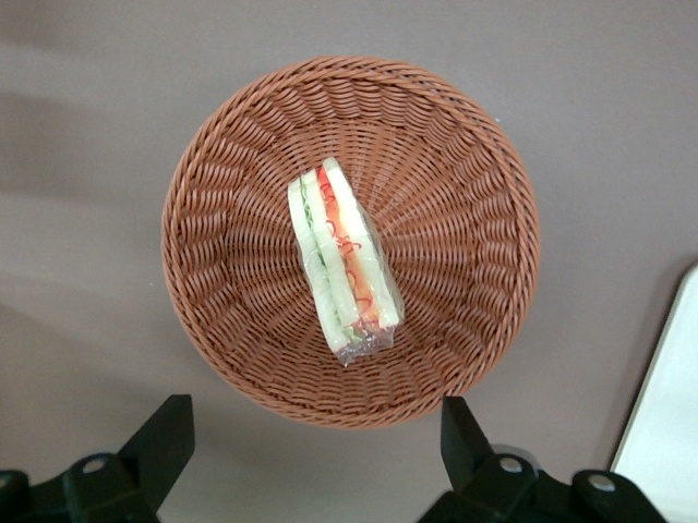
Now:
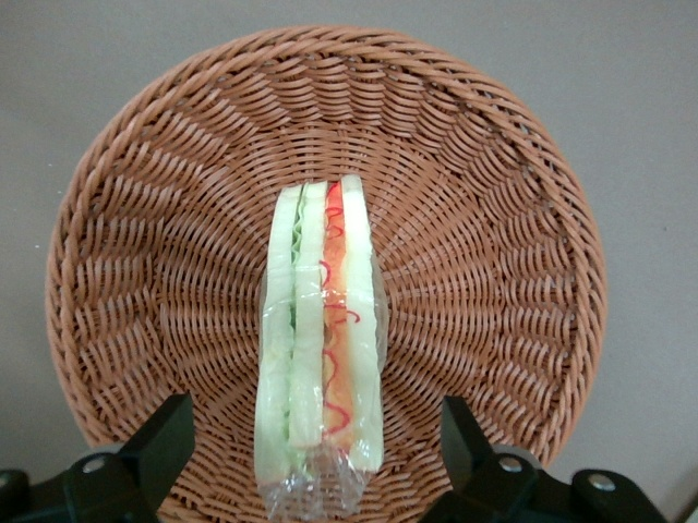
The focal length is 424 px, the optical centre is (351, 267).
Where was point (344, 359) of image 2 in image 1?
[357, 270]
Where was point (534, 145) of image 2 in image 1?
[437, 90]
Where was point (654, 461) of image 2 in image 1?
[630, 275]
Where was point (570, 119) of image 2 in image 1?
[470, 52]
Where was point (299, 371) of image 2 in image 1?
[334, 285]
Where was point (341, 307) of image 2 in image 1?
[348, 243]
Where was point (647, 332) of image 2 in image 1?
[588, 184]
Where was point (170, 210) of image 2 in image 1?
[224, 227]
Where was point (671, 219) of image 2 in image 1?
[574, 93]
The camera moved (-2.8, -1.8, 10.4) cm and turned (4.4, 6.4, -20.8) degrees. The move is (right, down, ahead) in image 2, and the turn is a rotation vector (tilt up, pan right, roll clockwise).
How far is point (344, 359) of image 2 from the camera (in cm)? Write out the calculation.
Match in image 1: (357, 270)
Lens distortion: small
With the camera's turn undone = (357, 270) rotated by (-4.4, -6.4, 20.8) degrees = (303, 295)
Shift in y = 295 − 359 = -64 px
Pixels from centre = 295 − 267 = 28 px
Depth = (focal length × move down − pixels from centre × move ahead) / shift = (424 × (-1.8) − 28 × 10.4) / (-64) = (-763.2 − 291.2) / (-64) = -1054.4 / (-64) = 16.5 cm
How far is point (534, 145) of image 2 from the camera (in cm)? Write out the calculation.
Match in image 1: (437, 90)
Lens distortion: small
With the camera's turn undone = (437, 90) rotated by (-4.4, -6.4, 20.8) degrees = (437, 161)
Shift in x = 437 − 534 = -97 px
Pixels from centre = 437 − 351 = 86 px
Depth = (focal length × move right − pixels from centre × move ahead) / shift = (424 × (-2.8) − 86 × 10.4) / (-97) = (-1187.2 − 894.4) / (-97) = -2081.6 / (-97) = 21.5 cm
